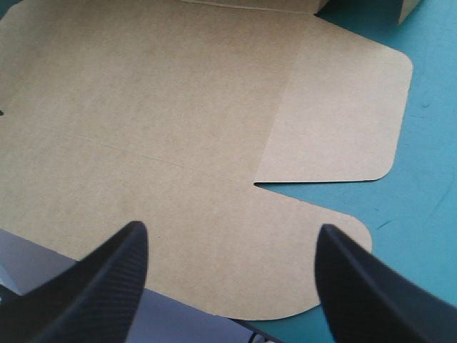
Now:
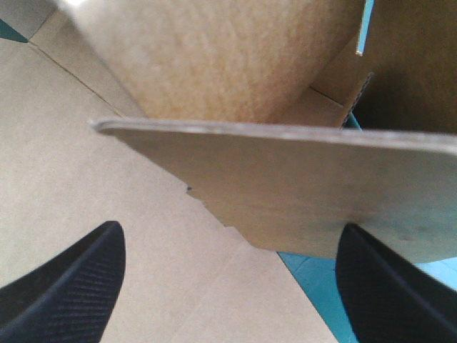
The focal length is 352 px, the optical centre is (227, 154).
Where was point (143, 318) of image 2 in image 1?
[249, 98]
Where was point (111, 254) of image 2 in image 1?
on the gripper
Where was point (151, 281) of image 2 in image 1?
[245, 78]
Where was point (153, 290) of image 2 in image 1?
[250, 82]
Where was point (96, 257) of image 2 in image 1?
on the gripper
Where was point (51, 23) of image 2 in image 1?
out of view
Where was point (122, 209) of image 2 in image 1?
[206, 48]
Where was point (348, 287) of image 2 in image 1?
on the gripper
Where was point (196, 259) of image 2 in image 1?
[273, 56]
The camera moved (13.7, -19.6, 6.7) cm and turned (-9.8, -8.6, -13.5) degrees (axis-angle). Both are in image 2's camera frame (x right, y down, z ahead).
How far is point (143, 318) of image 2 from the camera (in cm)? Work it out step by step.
In image 1: (249, 98)
Lens distortion: small
Corrected for the turn = (249, 98) rotated by (9.8, 8.6, 13.5) degrees = (326, 46)
Shift in y = 46 - 318 = -272 px
Pixels from centre = 46 - 154 = -108 px
Depth = (focal length * move down - pixels from centre * move ahead) / shift = (352 * (-19.6) - (-108) * 6.7) / (-272) = (-6899.2 - (-723.6)) / (-272) = -6175.6 / (-272) = 22.7 cm
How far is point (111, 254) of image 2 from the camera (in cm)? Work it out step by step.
In image 1: it moves with the camera, so can't triangulate
Depth ~ 10.8 cm
